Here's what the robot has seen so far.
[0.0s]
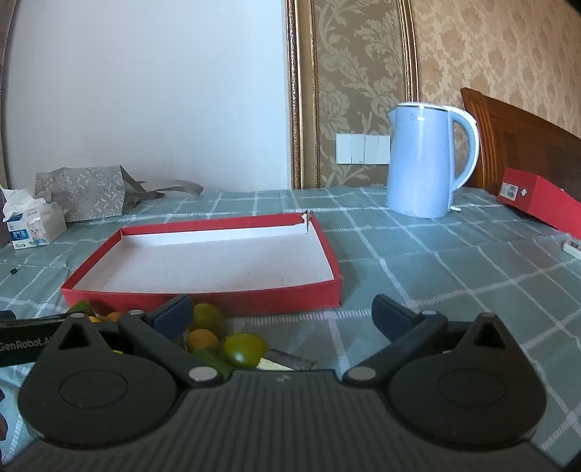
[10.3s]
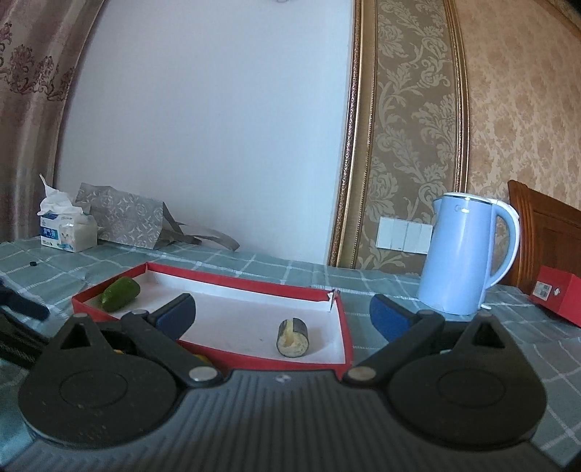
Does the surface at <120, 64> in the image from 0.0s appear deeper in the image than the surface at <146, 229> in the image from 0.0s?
Yes.
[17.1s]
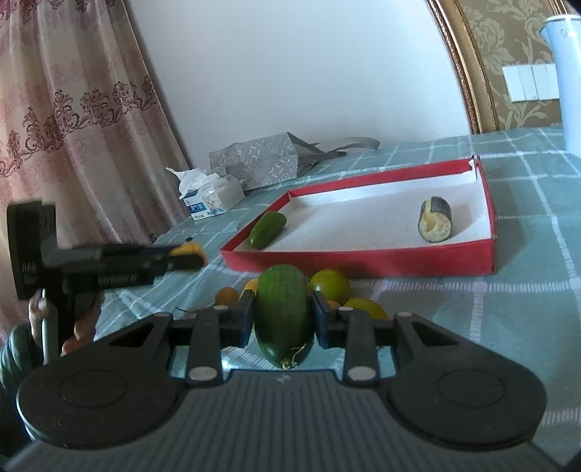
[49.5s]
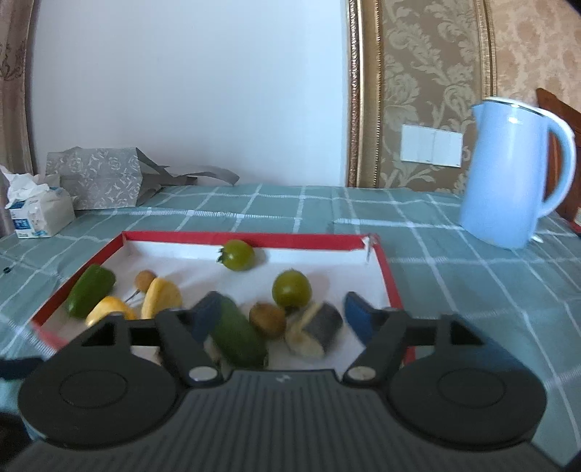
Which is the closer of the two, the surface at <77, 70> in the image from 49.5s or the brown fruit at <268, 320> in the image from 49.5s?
brown fruit at <268, 320> in the image from 49.5s
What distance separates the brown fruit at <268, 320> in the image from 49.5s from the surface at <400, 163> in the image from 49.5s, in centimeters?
55.6
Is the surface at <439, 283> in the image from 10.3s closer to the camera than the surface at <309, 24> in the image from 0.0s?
Yes.
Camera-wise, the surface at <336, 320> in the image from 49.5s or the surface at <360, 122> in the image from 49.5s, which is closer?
surface at <336, 320> in the image from 49.5s
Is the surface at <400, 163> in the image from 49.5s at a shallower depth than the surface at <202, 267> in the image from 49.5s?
No.
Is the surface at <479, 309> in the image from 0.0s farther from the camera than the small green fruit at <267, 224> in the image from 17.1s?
No.
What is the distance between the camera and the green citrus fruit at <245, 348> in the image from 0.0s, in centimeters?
18.4
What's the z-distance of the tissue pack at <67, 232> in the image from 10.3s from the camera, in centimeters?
45.7
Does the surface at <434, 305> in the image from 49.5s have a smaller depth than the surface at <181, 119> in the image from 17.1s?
Yes.
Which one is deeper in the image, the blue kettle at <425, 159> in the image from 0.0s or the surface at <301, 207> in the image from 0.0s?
surface at <301, 207> in the image from 0.0s
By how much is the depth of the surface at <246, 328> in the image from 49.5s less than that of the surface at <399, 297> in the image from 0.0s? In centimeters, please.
8.6
